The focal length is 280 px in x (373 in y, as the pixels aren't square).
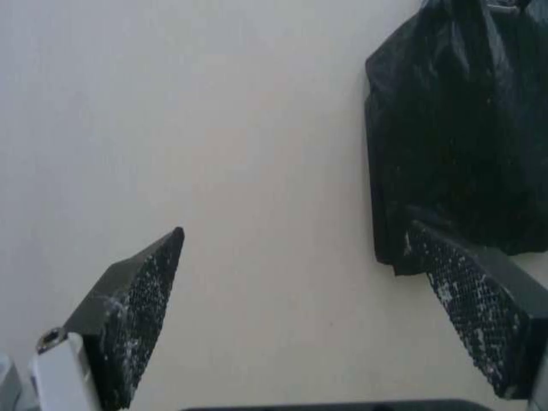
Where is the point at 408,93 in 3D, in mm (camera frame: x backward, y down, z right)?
(-440, -138, 215)

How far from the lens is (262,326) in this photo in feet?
1.759

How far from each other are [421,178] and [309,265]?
22.0cm

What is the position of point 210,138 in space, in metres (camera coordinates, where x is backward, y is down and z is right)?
(-0.499, -0.094, -0.112)

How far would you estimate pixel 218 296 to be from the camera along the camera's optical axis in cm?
53.2

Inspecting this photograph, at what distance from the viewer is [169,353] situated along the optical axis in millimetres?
536

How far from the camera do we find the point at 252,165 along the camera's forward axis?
0.500 metres

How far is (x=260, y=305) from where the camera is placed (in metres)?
0.531

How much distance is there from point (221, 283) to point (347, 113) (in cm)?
32.6

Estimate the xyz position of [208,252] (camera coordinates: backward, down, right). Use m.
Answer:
(-0.522, 0.062, -0.121)

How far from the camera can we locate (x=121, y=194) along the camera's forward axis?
1.689 feet

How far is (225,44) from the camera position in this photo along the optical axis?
47.6 cm

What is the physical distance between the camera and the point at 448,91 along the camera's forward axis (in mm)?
426

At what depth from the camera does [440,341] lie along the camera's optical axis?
1.719 ft

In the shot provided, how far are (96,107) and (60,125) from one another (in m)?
0.070

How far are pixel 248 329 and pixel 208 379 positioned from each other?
11.2 cm

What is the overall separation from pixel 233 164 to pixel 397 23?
1.075ft

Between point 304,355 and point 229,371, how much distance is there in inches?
5.90
